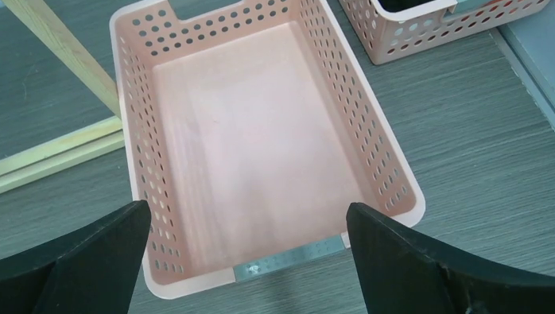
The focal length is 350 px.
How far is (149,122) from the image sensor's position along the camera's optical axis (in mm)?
349

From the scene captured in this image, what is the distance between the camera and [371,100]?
0.282m

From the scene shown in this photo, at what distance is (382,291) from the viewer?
0.364ft

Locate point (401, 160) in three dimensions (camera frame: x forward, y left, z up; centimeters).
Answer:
(26.1, -9.1, -0.3)

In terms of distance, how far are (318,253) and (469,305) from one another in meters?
0.176

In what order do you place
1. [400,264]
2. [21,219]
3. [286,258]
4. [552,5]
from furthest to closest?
[552,5], [21,219], [286,258], [400,264]

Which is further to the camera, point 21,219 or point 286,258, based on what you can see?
point 21,219

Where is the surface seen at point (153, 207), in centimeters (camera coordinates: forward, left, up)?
(28.8, 10.7, -4.4)

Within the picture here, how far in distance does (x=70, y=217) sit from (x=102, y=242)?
12.18 inches

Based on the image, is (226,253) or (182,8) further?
(182,8)

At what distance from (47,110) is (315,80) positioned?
1.094ft

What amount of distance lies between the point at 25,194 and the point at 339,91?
0.366 meters

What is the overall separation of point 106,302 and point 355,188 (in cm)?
27.1

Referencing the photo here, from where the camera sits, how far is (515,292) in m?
0.057

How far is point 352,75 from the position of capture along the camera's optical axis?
30.4 centimetres

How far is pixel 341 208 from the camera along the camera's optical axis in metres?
0.333

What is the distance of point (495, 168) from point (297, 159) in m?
0.187

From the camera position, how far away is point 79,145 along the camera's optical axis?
36.0 centimetres

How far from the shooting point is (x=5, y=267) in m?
0.071

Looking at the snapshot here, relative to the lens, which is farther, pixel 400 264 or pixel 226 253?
pixel 226 253

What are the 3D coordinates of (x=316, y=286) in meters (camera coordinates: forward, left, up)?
(0.310, -0.035, -0.117)

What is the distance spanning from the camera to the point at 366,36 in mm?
380

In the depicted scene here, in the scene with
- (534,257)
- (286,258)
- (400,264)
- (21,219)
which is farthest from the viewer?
(21,219)
